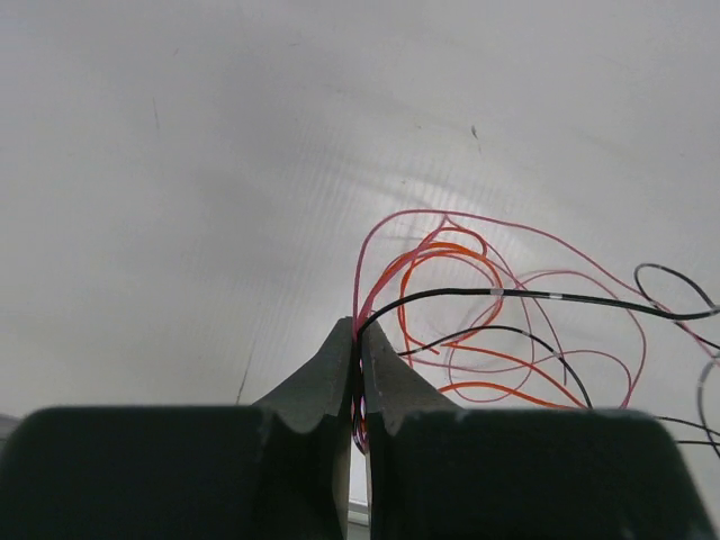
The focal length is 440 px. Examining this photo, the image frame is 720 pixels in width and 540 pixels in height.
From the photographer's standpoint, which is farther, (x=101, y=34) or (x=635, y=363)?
(x=635, y=363)

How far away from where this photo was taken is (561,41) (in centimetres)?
24.8

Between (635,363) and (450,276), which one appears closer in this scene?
(450,276)

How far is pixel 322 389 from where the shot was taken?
8.7 cm

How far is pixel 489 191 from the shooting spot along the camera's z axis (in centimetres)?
26.8

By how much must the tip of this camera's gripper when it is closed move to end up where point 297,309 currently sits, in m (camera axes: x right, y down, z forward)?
(-0.039, 0.004, 0.131)

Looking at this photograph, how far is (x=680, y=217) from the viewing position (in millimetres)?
281

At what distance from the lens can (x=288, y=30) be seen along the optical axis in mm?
238

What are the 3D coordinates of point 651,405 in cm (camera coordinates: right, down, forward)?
(21.1, 9.4, 31.9)

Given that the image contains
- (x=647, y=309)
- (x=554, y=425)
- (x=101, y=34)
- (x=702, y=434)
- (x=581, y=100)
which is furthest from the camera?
(x=702, y=434)

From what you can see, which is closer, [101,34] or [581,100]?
[101,34]

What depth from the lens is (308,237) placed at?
0.269 meters

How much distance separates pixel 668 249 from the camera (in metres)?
0.286

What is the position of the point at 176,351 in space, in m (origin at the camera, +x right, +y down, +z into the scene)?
(-0.120, 0.048, 0.283)

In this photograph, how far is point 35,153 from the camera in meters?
0.246

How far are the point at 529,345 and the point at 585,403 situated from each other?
0.066 meters

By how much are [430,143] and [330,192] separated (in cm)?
6.6

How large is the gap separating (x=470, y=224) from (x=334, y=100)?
10.9 cm

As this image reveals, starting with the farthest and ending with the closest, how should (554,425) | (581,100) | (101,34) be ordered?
1. (581,100)
2. (101,34)
3. (554,425)

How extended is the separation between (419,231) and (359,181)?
0.155 feet

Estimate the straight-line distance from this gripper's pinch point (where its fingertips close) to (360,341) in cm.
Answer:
1.5

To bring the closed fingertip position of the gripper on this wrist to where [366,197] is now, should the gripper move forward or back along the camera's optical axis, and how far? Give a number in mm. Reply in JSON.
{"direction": "forward", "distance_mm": 115}

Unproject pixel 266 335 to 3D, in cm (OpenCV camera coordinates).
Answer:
(-6.2, 3.8, 28.4)

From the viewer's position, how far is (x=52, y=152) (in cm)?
24.7

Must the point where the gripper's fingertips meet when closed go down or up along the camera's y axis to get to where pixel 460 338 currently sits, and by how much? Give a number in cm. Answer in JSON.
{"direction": "down", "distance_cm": 2.3}

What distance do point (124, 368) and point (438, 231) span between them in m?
0.220
